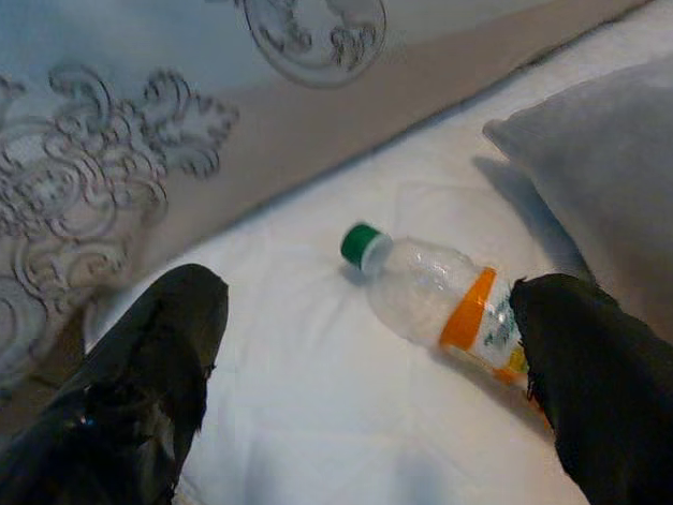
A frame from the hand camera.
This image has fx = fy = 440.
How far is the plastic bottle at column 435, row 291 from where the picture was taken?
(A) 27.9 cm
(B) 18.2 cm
(A) 27.9 cm
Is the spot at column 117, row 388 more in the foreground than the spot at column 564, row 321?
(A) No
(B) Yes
(B) Yes
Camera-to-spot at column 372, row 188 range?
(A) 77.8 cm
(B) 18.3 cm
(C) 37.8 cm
(C) 37.8 cm
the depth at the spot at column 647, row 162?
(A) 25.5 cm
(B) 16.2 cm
(A) 25.5 cm
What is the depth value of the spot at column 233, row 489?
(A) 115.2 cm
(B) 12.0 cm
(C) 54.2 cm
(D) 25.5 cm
(D) 25.5 cm
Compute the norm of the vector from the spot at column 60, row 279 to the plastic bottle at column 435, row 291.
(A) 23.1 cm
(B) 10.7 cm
(A) 23.1 cm
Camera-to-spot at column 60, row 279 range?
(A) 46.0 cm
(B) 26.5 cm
(B) 26.5 cm
